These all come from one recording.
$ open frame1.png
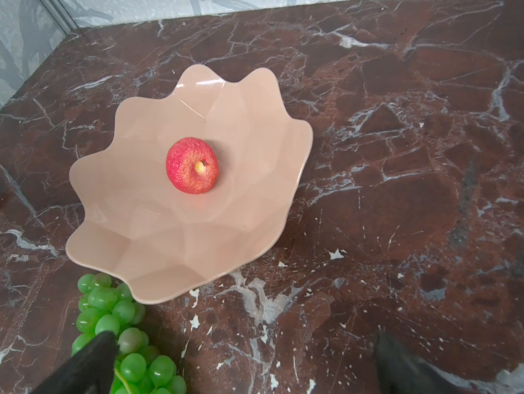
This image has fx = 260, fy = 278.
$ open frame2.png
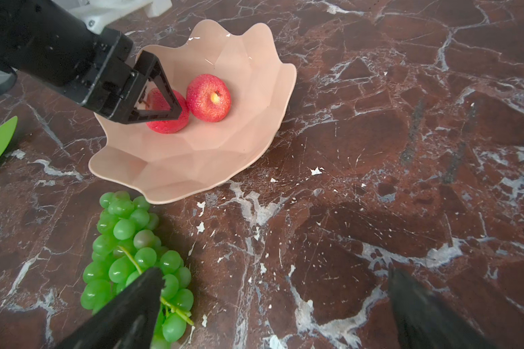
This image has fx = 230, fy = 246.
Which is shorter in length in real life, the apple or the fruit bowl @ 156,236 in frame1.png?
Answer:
the apple
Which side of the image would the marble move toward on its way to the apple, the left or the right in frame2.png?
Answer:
left
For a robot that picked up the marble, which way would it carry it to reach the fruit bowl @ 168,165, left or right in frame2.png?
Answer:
left
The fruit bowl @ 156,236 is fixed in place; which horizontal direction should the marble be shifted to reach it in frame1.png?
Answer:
left
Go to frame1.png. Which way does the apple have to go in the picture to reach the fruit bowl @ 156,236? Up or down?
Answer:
down
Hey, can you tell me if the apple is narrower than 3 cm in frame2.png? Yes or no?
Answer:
no
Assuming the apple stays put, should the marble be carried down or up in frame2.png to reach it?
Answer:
up
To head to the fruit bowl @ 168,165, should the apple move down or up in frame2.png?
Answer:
down
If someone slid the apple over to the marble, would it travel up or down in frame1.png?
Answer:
down
